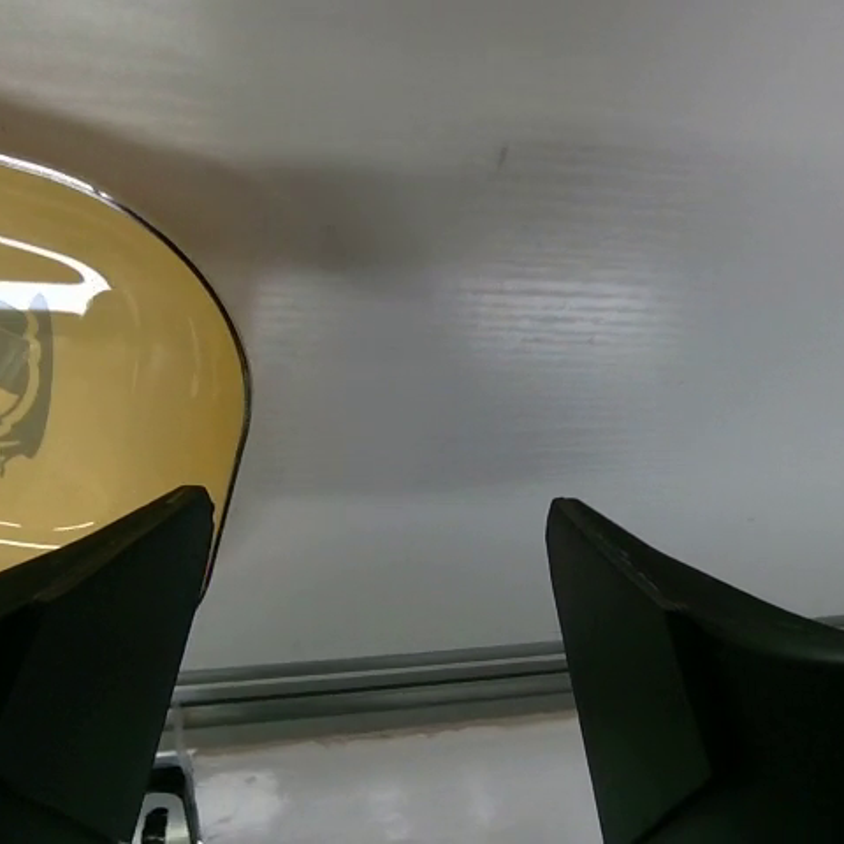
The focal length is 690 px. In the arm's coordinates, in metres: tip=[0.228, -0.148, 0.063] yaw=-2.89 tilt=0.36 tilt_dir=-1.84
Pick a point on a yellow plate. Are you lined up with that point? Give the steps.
Yellow plate: at (44, 368)
Where the gripper would land: (346, 386)
Gap right in the picture ≈ -0.077 m
Gap up in the picture ≈ 0.013 m
Picture right, in the arm's axes = (cos(yaw), sin(yaw)) = (cos(-2.89), sin(-2.89)) = (-0.969, -0.249)
Picture up, in the arm's axes = (-sin(yaw), cos(yaw)) = (0.249, -0.969)
Move = gap right × picture right + gap up × picture up = -0.077 × (-0.969, -0.249) + 0.013 × (0.249, -0.969) = (0.078, 0.007) m
Target = tip + move = (0.228, -0.148) + (0.078, 0.007) = (0.306, -0.141) m
Distance to move = √(0.078² + 0.007²) = 0.078 m
Lined up (within 0.02 m)? 0.078 ≥ 0.02, so no
